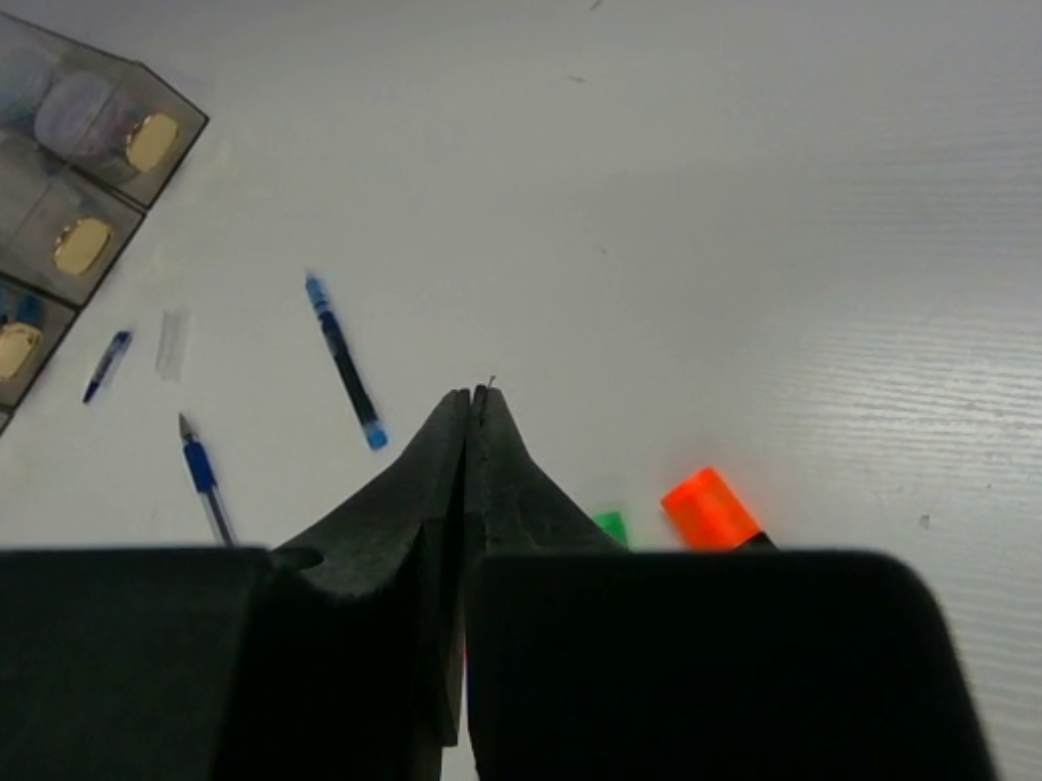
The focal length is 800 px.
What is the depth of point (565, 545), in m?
0.078
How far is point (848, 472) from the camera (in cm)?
30.3
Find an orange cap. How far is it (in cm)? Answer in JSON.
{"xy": [709, 518], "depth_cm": 30.3}
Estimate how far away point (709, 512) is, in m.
0.304
